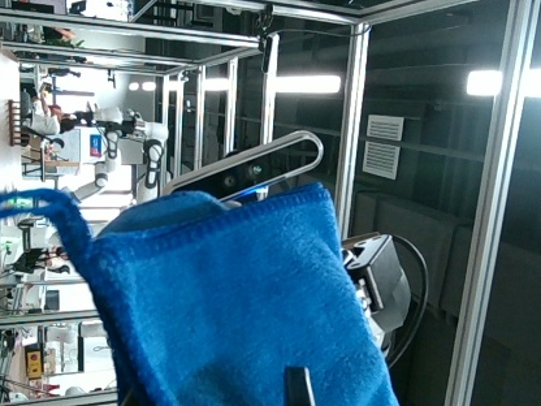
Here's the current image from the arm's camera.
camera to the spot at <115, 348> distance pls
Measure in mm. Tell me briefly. 123 millimeters, roughly.
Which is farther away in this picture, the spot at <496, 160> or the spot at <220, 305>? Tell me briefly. It's the spot at <496, 160>.
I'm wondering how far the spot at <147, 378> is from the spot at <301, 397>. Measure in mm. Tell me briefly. ~42 millimeters
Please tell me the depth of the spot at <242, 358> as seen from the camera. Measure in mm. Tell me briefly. It's 146 millimeters away.
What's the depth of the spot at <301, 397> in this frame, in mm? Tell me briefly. I'd say 135 millimeters.
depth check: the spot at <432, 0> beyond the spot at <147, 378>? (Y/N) Y
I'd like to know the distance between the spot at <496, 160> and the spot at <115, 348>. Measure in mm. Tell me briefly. The distance is about 1028 millimeters.
